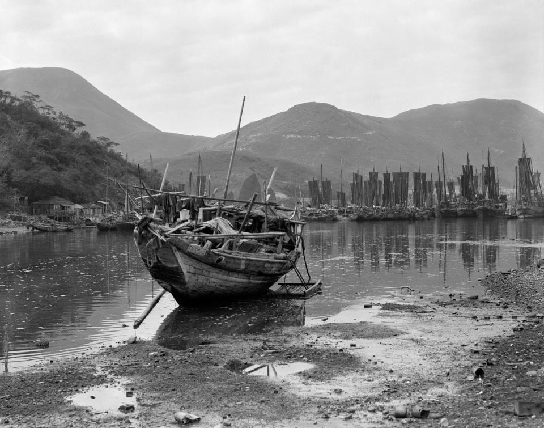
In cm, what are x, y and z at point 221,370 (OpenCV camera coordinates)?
(-94, 294, 1126)

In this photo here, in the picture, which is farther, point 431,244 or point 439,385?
point 431,244

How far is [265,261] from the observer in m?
20.0

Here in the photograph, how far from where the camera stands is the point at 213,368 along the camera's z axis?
1145 centimetres

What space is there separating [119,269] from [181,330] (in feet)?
51.4

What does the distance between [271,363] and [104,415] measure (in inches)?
147

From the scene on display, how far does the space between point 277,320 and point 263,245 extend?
480 centimetres

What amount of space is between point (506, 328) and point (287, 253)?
9.64m

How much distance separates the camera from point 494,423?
25.5ft

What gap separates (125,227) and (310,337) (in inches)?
2181

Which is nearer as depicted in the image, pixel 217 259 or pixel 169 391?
pixel 169 391

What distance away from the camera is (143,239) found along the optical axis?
18047 millimetres

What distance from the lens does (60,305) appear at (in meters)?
20.1

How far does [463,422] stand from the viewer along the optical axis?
796cm

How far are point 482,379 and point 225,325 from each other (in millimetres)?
7981

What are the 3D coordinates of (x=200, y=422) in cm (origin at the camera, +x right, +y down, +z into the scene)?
(-102, 297, 852)

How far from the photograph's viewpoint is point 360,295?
22016 mm

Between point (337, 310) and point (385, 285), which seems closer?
point (337, 310)

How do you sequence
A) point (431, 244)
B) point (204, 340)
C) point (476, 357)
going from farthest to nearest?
point (431, 244)
point (204, 340)
point (476, 357)

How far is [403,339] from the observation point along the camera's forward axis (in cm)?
1359

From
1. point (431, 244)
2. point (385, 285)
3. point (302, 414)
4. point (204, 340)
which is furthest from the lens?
point (431, 244)

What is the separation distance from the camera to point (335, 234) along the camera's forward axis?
197 feet

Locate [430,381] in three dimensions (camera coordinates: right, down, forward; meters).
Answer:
(2.66, 2.81, 10.06)
